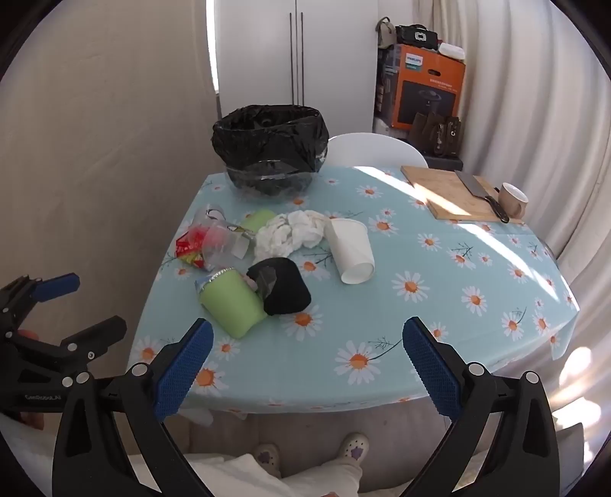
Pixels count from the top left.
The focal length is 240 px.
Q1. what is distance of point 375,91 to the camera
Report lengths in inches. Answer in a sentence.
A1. The camera is separated from point 375,91 by 48.3 inches.

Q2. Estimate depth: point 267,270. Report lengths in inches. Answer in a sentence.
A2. In this image, the depth of point 267,270 is roughly 12.2 inches.

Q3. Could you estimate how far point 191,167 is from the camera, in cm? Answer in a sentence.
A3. Point 191,167 lies at roughly 92.8 centimeters from the camera.

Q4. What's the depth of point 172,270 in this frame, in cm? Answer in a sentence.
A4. Point 172,270 sits 38.5 centimeters from the camera.

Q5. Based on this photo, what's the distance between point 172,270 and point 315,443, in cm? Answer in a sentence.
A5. The segment joining point 172,270 and point 315,443 has a length of 83.2 centimeters.

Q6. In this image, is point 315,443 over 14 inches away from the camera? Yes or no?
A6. Yes.

